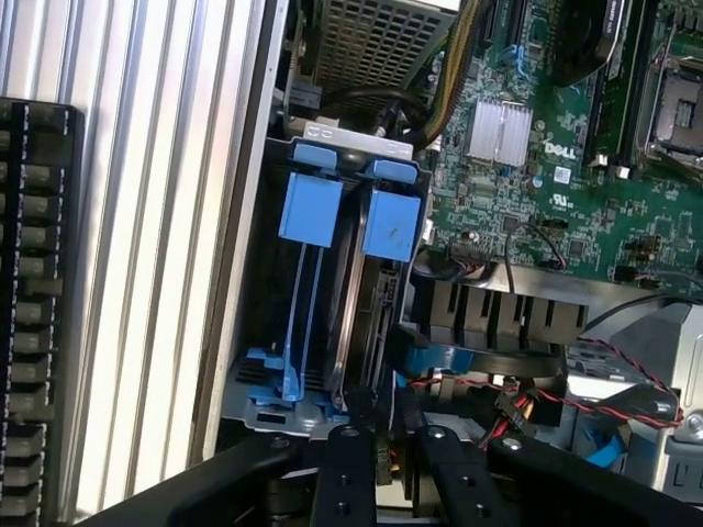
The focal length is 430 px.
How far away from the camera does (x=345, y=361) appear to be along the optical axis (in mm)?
184

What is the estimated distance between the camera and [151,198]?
315 millimetres

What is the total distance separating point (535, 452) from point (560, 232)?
0.278m

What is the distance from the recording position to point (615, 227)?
342 mm

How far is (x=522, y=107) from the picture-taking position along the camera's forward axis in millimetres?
317

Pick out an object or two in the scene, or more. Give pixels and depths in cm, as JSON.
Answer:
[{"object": "blue drive cage", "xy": [258, 394], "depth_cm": 19.8}, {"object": "disk", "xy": [365, 322], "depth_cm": 18.4}]

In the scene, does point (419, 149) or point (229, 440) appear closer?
point (229, 440)

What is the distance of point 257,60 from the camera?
153 mm

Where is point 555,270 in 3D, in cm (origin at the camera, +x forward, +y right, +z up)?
(33.5, 15.9, -0.2)

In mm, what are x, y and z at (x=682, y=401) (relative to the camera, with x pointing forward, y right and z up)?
(263, 204, -82)

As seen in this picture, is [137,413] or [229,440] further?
[137,413]

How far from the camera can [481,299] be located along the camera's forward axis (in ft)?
0.814

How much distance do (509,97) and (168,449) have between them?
372 mm

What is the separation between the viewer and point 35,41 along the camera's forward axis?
29.7 cm

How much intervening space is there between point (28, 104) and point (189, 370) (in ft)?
0.676

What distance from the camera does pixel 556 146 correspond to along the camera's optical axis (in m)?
0.331

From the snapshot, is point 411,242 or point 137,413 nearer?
point 411,242

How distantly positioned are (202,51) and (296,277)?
0.219 m
